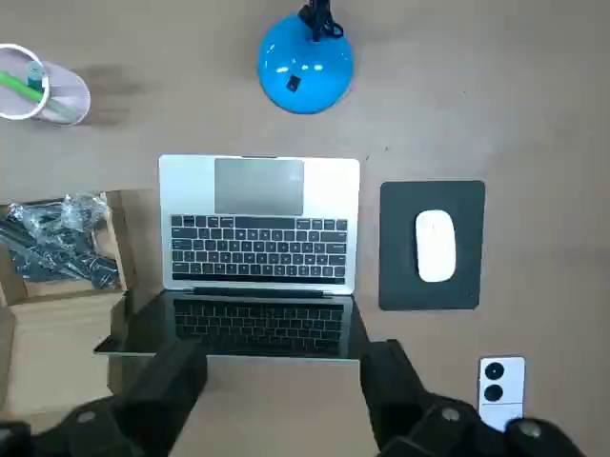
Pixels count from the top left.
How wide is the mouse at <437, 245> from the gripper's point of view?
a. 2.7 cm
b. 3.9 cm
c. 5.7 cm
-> c.
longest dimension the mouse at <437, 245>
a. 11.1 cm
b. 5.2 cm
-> a.
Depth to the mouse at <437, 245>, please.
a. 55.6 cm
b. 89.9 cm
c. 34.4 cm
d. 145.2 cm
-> a.
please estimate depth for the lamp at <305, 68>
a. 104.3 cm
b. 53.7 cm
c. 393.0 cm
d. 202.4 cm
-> b.
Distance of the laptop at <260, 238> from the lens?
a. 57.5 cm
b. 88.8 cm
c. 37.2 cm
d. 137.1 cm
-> a.
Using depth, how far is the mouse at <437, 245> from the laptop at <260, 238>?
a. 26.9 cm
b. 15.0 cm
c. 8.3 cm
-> a.
